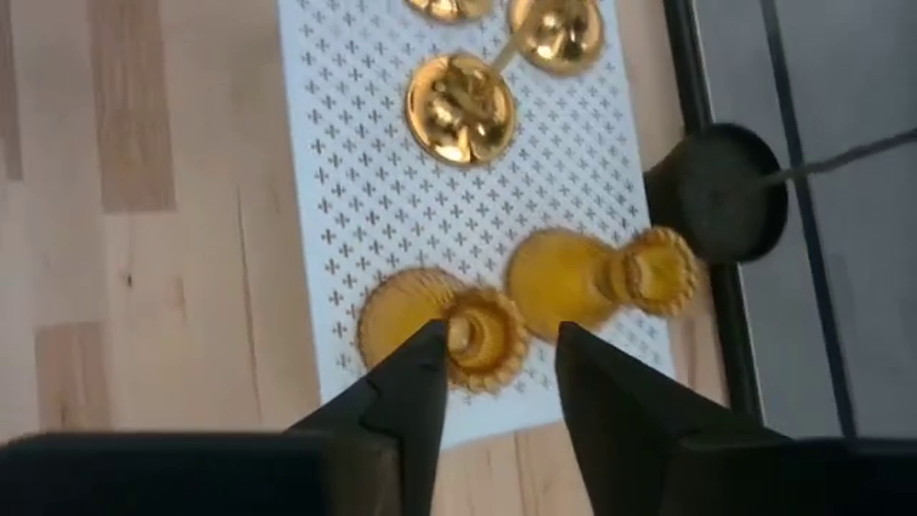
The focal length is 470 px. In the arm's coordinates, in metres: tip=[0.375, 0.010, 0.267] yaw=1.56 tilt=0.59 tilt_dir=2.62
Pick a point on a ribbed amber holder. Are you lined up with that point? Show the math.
Ribbed amber holder: pixel (421, 294)
Spot straight below the gripper: (364, 332)
Gap right in the picture ≈ 0.009 m
Gap up in the picture ≈ 0.020 m
Picture right, in the arm's axes = (cos(yaw), sin(yaw)) = (cos(1.56), sin(1.56)) = (0.011, 1.000)
Picture up, in the arm's axes = (-sin(yaw), cos(yaw)) = (-1.000, 0.011)
Move = gap right · picture right + gap up · picture up = 0.009 · (0.011, 1.000) + 0.020 · (-1.000, 0.011) = (-0.020, 0.009) m
Target = tip + move = (0.375, 0.010) + (-0.020, 0.009) = (0.355, 0.019) m
Length of the move = √((-0.020)² + 0.009²) = 0.022 m
Lined up (within 0.02 m)? 0.022 ≥ 0.02, so no
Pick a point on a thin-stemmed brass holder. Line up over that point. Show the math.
Thin-stemmed brass holder: pixel (565, 40)
Spot straight below the gripper: (364, 332)
Gap right in the picture ≈ 0.098 m
Gap up in the picture ≈ 0.179 m
Picture right, in the arm's axes = (cos(yaw), sin(yaw)) = (cos(1.56), sin(1.56)) = (0.011, 1.000)
Picture up, in the arm's axes = (-sin(yaw), cos(yaw)) = (-1.000, 0.011)
Move = gap right · picture right + gap up · picture up = 0.098 · (0.011, 1.000) + 0.179 · (-1.000, 0.011) = (-0.178, 0.100) m
Target = tip + move = (0.375, 0.010) + (-0.178, 0.100) = (0.197, 0.110) m
Length of the move = √((-0.178)² + 0.100²) = 0.204 m
Lined up before moving (within 0.02 m)? 0.204 ≥ 0.02, so no
